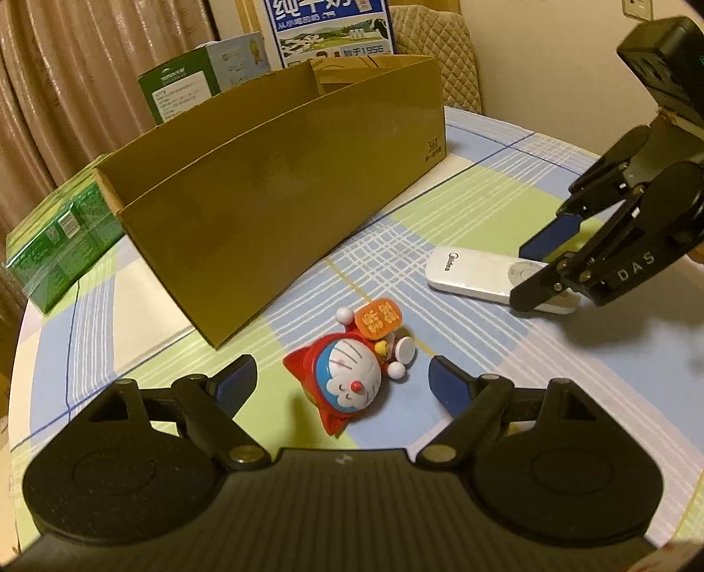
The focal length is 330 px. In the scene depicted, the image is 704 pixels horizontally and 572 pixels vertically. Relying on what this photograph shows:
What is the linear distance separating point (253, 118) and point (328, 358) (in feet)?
1.18

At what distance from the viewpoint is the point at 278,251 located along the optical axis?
9.49 inches

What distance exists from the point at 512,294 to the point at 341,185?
6.15 inches

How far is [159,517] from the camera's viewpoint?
0.04m

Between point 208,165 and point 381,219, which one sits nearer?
point 208,165

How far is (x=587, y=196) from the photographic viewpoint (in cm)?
17.5

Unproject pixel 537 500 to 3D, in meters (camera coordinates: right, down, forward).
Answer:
(0.035, 0.039, 0.041)

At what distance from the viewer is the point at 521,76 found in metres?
0.72

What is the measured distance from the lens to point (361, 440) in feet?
0.55

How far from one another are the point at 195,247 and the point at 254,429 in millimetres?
119

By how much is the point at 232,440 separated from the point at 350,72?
436mm

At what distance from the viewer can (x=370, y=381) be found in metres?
0.16

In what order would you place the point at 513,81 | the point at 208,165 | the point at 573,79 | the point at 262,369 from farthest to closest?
1. the point at 513,81
2. the point at 573,79
3. the point at 262,369
4. the point at 208,165

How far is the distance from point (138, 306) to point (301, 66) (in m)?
0.38

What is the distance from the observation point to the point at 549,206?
27.5 centimetres

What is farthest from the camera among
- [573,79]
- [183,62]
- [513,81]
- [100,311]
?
[513,81]

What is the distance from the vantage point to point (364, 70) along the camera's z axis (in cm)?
35.3

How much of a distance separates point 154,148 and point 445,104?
0.76m

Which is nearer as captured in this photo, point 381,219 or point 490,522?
point 490,522

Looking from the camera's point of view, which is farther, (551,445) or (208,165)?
(208,165)

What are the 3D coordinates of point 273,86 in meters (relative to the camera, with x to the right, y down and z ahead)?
(-0.096, -0.263, 0.382)

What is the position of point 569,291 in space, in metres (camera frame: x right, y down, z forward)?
(0.153, 0.007, 0.185)

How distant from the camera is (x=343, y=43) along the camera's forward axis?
508 millimetres
